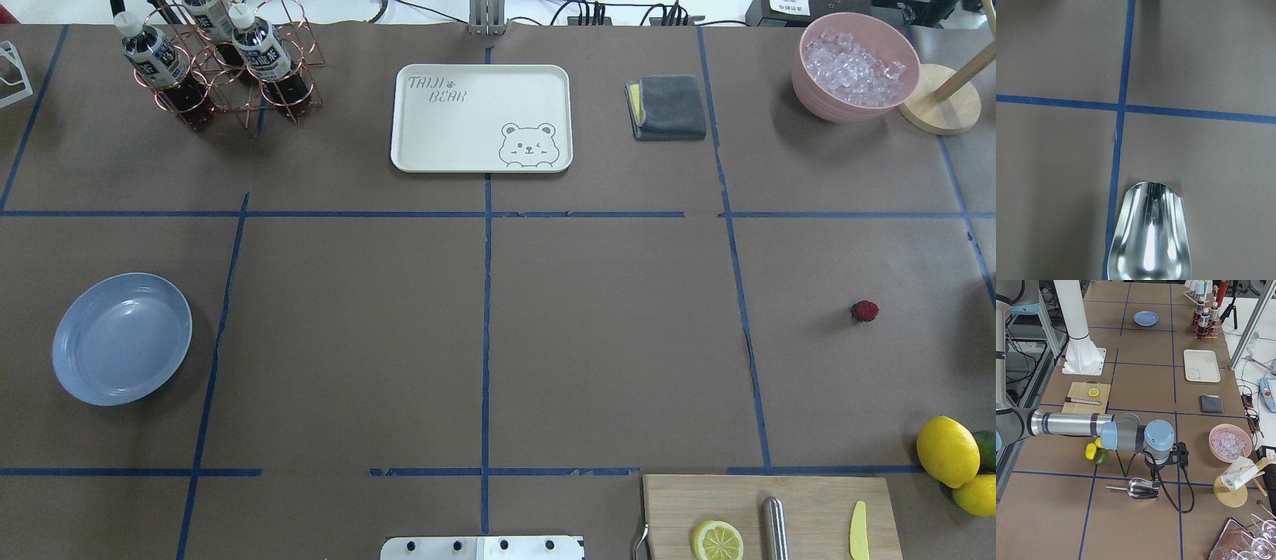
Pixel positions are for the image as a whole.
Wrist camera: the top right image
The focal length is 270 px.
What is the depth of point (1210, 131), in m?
0.350
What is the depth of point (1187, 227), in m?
0.351
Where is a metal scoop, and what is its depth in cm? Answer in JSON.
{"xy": [1149, 234], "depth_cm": 33.3}
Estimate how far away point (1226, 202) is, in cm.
34.7
